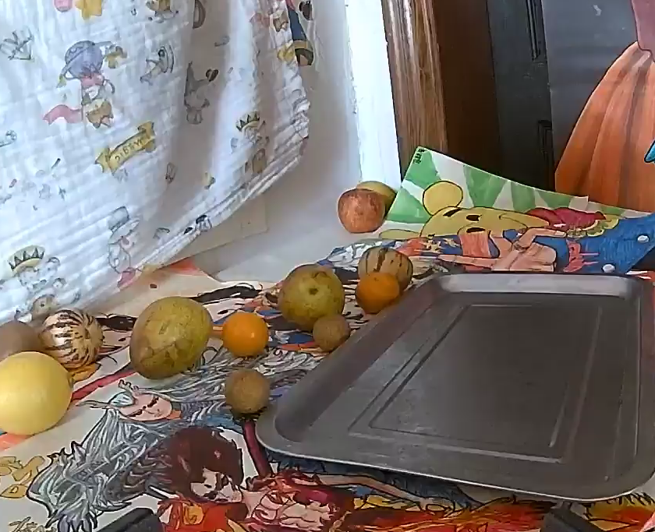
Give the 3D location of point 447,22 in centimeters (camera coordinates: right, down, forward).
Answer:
(17.3, -37.1, 81.0)

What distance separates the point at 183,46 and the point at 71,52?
131 mm

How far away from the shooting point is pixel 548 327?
0.407m

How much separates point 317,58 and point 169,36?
297mm

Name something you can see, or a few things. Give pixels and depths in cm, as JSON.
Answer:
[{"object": "bare metal tray", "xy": [641, 382], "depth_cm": 28.6}, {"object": "fruits", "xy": [171, 336], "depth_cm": 39.3}]

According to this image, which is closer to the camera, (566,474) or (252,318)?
(566,474)

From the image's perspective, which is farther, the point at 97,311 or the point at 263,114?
the point at 263,114

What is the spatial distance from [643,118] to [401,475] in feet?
2.644

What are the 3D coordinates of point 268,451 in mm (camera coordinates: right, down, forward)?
(-32, 97, 296)

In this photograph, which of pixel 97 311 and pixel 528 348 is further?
pixel 97 311

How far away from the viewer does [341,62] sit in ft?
2.749

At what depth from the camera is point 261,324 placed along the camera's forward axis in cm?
42.6

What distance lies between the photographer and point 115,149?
0.514m

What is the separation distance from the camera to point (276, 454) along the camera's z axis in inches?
11.62

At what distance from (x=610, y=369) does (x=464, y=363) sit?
0.097 metres

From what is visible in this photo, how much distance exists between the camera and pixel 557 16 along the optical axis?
2.799 feet

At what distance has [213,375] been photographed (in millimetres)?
399

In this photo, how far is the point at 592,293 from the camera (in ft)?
1.489
